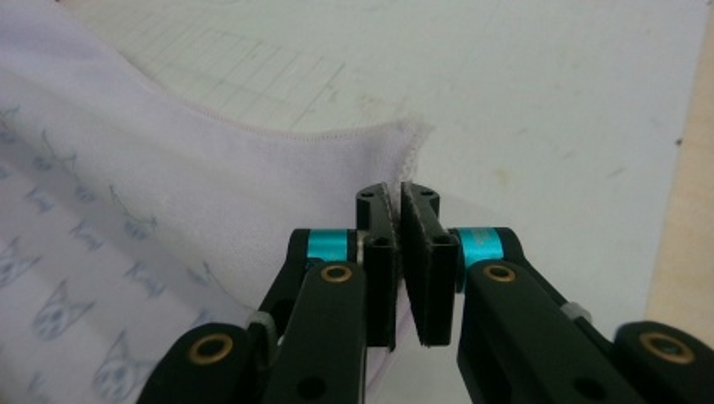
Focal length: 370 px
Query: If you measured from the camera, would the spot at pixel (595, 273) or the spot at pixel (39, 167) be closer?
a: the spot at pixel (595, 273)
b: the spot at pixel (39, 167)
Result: a
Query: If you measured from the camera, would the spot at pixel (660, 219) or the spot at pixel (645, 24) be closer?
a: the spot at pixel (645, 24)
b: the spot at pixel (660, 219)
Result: b
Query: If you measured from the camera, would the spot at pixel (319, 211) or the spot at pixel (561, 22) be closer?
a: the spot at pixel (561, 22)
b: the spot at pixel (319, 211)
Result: b
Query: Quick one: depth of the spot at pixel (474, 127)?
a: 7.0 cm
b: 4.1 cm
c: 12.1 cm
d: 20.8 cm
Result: d
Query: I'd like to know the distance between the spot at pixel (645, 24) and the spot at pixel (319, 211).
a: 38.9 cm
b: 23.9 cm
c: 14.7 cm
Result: b
